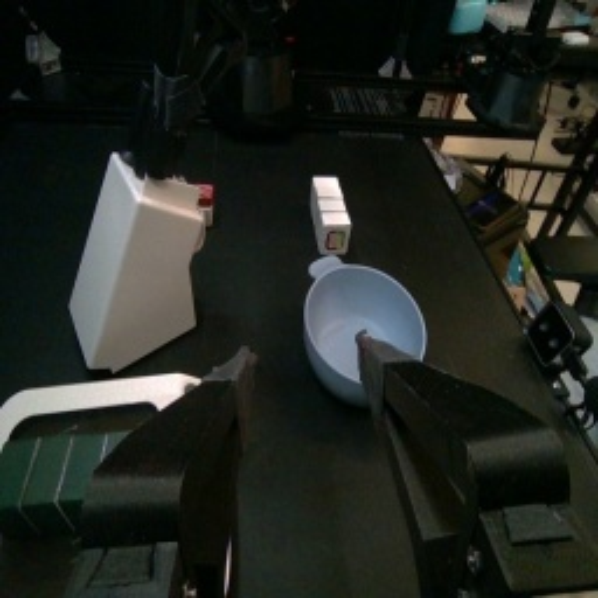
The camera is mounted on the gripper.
the pale-blue bowl at (353, 293) distance to camera: 42 centimeters
the block at (131, 246) distance to camera: 32 centimeters
the spot at pixel (512, 108) distance to camera: 67 centimeters
the spot at pixel (57, 19) distance to camera: 71 centimeters
